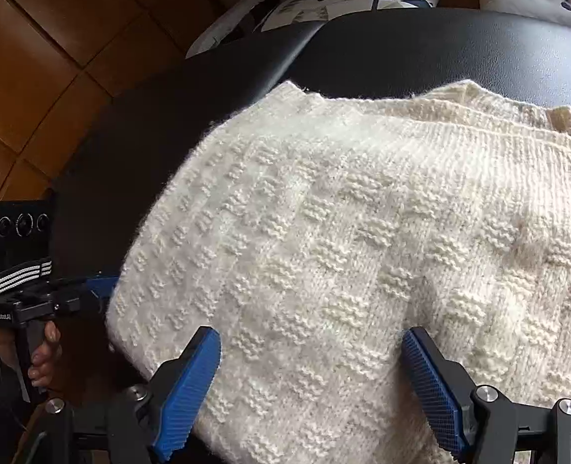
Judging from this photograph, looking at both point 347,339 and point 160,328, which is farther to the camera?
point 160,328

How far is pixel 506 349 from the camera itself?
3.54 inches

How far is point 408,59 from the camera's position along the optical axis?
253mm

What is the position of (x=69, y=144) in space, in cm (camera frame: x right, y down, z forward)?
(-79.7, -32.9, 89.5)

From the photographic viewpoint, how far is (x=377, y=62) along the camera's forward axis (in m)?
0.270

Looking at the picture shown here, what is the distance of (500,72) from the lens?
0.195m

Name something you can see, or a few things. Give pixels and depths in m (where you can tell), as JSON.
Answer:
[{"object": "cream knitted sweater", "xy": [409, 257], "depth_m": 0.127}, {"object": "black leather table", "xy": [510, 47], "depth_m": 0.203}, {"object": "wooden cabinet wall", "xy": [11, 47]}]

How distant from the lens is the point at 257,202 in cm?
18.4

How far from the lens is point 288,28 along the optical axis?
42.1 cm

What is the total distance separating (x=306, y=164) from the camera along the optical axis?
7.16 inches

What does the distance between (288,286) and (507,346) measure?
102 mm

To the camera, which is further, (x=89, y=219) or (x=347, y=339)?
(x=89, y=219)

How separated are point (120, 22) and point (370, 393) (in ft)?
4.601

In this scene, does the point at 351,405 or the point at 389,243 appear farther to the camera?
the point at 389,243

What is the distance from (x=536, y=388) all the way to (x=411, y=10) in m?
0.424

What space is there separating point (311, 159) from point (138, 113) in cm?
53.7

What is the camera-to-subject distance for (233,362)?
0.142 meters

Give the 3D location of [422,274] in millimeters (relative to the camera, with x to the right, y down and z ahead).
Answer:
(58, 18, 121)
